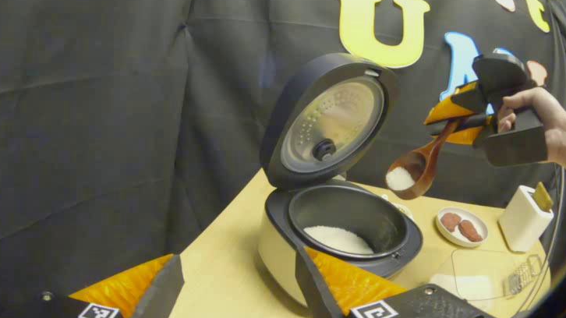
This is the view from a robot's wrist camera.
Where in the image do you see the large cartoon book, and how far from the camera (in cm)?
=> I don't see the large cartoon book anywhere in the frame.
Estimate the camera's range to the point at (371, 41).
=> 74.8 centimetres
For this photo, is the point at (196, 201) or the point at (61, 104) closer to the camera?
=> the point at (61, 104)
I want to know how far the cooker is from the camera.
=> 49.7 centimetres
